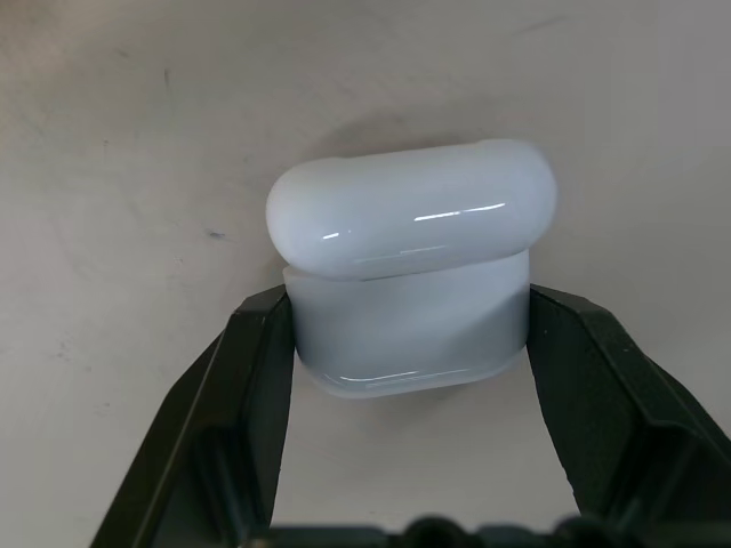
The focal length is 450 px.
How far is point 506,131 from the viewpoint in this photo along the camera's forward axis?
9.1cm

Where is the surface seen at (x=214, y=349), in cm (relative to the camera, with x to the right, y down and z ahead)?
(-2.6, 1.3, 7.7)

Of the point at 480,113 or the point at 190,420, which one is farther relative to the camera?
the point at 480,113

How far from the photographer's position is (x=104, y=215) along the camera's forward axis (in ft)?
0.301

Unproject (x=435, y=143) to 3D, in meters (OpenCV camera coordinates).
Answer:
(0.014, -0.026, 0.090)

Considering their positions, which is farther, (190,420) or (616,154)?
(616,154)

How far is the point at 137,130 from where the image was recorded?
8.8 centimetres

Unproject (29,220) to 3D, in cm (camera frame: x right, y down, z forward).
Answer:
(-6.8, -1.1, 9.1)

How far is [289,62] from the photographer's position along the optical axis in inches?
3.41

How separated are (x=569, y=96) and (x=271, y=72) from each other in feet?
0.197

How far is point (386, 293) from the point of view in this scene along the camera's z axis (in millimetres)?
84

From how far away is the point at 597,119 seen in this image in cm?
9.3

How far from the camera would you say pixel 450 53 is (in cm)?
8.8

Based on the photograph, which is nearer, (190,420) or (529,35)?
(190,420)

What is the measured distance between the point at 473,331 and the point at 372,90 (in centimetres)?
5.1

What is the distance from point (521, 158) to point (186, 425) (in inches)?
2.70

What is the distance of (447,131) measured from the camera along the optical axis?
0.293 feet

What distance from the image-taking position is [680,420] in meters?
0.061

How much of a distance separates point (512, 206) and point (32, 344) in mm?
104

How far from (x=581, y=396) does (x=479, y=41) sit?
69mm
